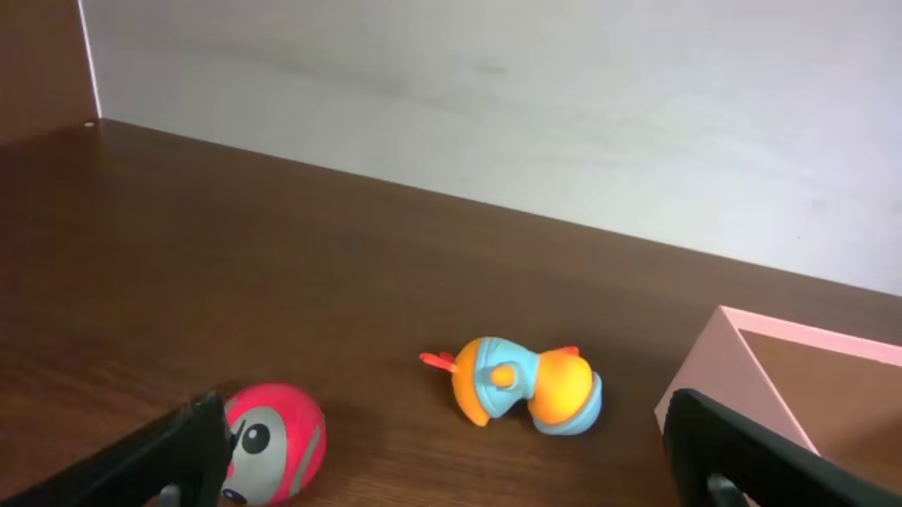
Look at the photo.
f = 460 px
What's the horizontal offset of the red ball from the tool tip in this view?
0.08 meters to the left

Looking at the image, does the orange-and-blue duck toy sit to the right of the end effector? Yes or no?
yes

Forward distance along the gripper's axis, fingertips to the orange-and-blue duck toy?
0.15 meters

